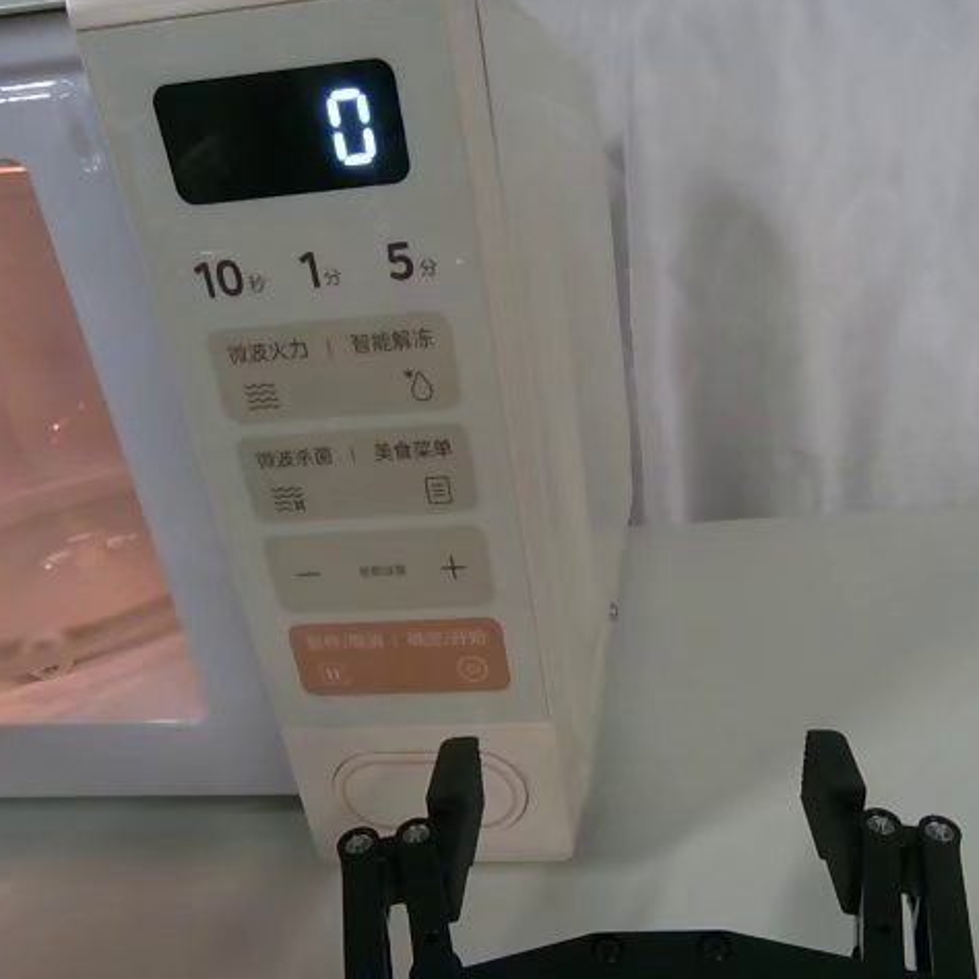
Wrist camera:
approx. length of the digital display (mm)	52
the digital display z-depth (mm)	169
